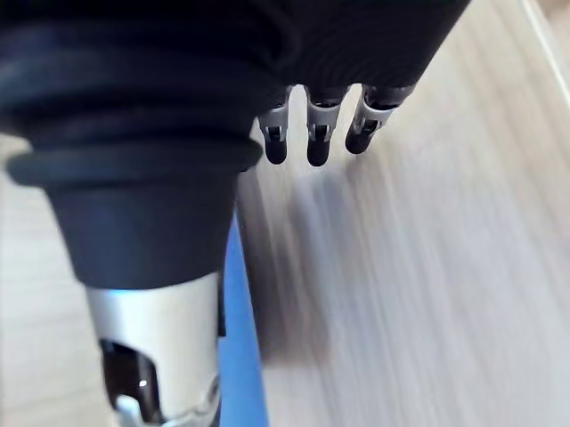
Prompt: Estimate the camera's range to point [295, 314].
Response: ~23.6 centimetres.

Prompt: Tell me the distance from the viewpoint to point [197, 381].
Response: ~7.1 centimetres.

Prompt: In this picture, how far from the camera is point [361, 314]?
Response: ~17.8 centimetres.

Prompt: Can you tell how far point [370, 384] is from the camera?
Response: ~17.6 centimetres.

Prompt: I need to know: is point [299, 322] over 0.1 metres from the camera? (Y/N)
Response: Y.

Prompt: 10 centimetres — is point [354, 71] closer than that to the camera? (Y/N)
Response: Y.

